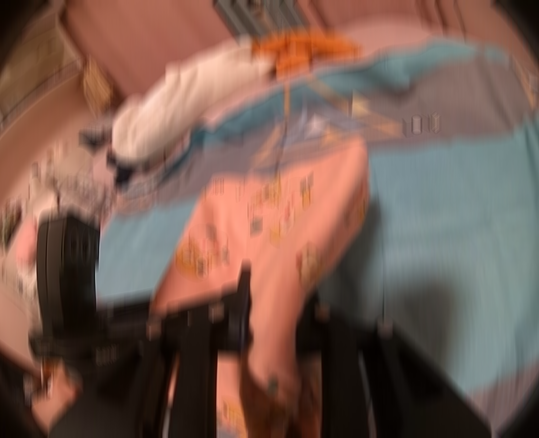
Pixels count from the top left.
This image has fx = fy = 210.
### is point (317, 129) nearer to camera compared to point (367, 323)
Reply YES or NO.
NO

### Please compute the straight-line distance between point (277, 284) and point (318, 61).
53.7 cm

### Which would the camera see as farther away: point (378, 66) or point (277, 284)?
Point (378, 66)

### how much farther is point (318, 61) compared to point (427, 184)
24.4 cm

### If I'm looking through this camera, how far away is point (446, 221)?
12.2 cm

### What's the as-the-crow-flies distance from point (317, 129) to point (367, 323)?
27.3 cm

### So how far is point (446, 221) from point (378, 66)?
23.9 cm

